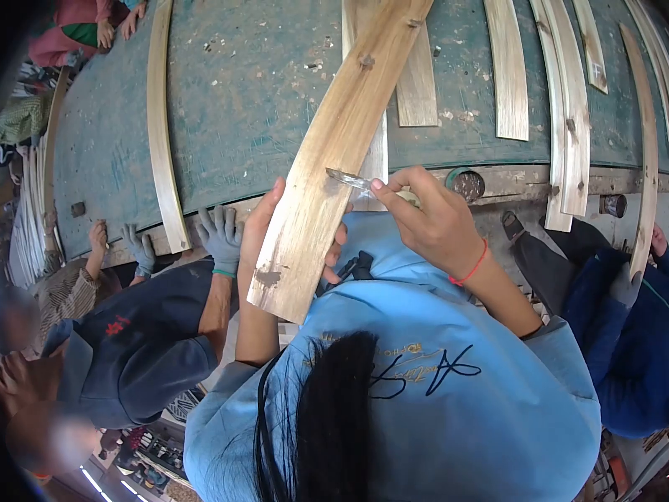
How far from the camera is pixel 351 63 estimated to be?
250 millimetres

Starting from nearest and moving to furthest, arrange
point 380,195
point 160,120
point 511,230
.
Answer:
point 380,195, point 160,120, point 511,230

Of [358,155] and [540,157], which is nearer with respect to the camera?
[358,155]

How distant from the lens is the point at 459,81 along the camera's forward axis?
36.7 centimetres

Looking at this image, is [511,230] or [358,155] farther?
[511,230]

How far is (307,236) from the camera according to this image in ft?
0.879

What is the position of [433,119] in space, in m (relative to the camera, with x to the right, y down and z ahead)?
(0.169, -0.233, 0.390)

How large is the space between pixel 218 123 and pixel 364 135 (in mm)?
404

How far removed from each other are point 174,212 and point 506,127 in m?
0.718

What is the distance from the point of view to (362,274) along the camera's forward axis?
330 mm

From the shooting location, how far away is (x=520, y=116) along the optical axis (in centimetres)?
34.0

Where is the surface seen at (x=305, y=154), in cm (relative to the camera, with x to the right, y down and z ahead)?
(-3.3, -10.3, 26.2)

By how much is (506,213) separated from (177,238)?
1456 millimetres

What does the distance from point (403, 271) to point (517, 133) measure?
1.149ft

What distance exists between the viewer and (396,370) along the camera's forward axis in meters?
0.210

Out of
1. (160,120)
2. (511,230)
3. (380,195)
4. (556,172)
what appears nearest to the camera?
(380,195)

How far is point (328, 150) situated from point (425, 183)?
4.33 inches

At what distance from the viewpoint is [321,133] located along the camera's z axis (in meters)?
0.259

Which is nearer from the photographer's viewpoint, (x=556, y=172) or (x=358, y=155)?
(x=358, y=155)

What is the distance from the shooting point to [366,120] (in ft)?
0.836

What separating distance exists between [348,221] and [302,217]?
17.7 centimetres

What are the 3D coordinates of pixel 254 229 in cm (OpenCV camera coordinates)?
(-8.4, -2.2, 26.2)

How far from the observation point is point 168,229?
0.536 meters
